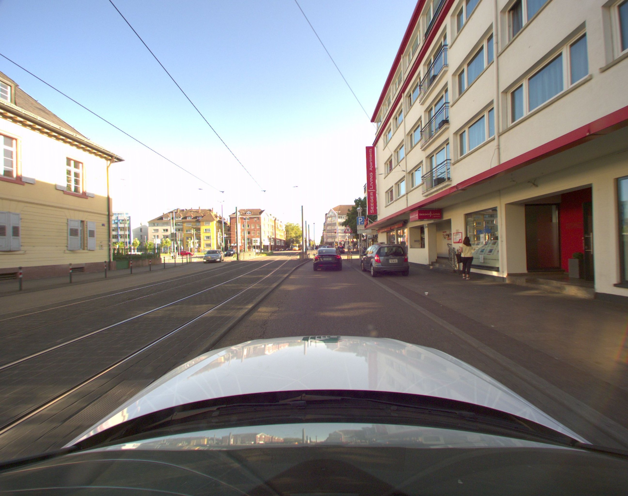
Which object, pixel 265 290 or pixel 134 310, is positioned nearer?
pixel 134 310

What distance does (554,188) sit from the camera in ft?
21.7

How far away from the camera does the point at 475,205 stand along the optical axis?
32.6ft

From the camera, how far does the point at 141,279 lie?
13.5m

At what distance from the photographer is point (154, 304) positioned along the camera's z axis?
6.40 meters

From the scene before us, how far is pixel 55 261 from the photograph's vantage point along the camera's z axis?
47.9 ft

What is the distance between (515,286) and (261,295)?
317 inches

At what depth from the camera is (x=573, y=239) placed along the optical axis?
26.1 feet

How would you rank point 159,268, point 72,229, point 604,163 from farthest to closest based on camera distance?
point 159,268 > point 72,229 > point 604,163

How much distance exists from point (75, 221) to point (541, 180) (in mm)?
24403

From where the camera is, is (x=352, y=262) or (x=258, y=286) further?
(x=352, y=262)

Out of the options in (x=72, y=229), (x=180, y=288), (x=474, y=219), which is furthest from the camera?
(x=72, y=229)

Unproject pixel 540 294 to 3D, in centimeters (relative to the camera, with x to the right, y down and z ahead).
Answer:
(598, 127, 633)

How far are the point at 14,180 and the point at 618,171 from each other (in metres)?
24.6

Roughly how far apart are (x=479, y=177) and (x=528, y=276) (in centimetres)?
374

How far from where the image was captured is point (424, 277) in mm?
10537

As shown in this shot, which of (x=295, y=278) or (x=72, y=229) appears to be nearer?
(x=295, y=278)

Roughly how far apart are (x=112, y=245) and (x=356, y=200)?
127 feet

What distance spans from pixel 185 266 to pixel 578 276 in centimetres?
2664

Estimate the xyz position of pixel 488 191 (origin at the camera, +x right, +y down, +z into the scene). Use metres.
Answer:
(6.48, -2.07, 8.95)

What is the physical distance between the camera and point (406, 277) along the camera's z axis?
10626 mm

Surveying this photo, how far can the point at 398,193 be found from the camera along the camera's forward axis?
2030 centimetres

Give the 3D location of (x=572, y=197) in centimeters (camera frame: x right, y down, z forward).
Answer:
(862, -163, 798)
